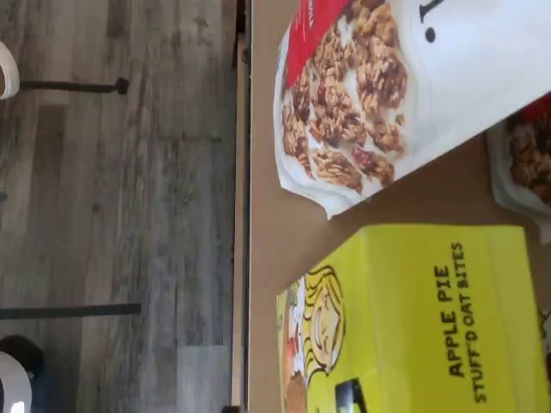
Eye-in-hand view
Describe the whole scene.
A yellow box of apple pie oat bites and a white and red bag picturing granola lie on a brown surface, with part of another package at the right edge. To the left, past the edge of the surface, there is a grey-brown plank floor with some dark bars and round white-and-black objects.
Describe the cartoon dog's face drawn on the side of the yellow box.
The drawing on the yellow box is of a smiling person with yellow hair, not a dog.
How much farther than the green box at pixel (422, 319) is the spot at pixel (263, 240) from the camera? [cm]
16.0
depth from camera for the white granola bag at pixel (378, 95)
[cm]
19.8
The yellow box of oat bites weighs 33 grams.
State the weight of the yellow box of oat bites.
33 grams
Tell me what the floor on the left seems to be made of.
It seems to be made of wood or wood-look planks in greyish-brown tones.
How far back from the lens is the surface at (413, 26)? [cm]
17.1
